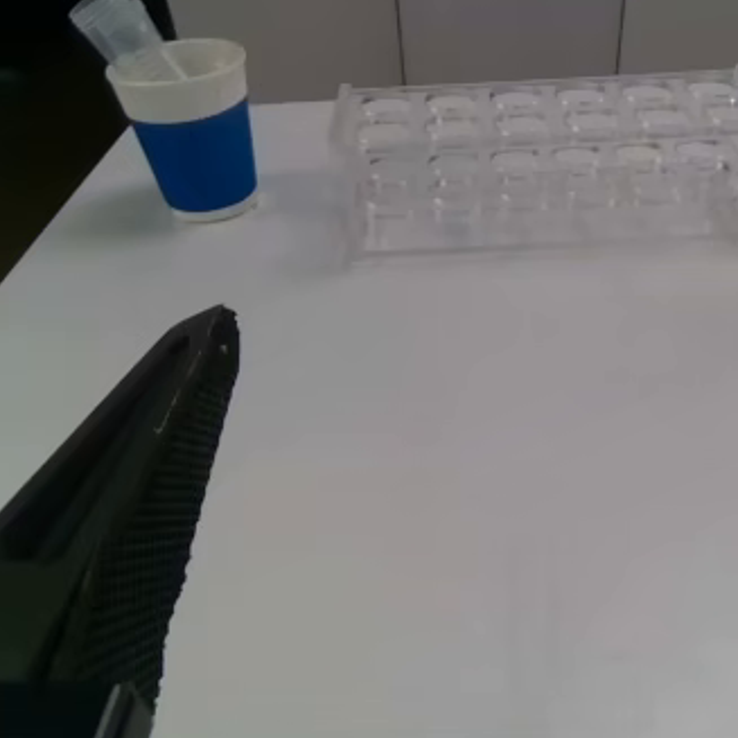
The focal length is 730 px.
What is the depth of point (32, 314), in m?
0.394
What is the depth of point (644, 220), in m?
0.413
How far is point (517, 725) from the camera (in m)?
0.217
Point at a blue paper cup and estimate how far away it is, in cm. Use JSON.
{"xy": [186, 113], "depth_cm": 40.7}
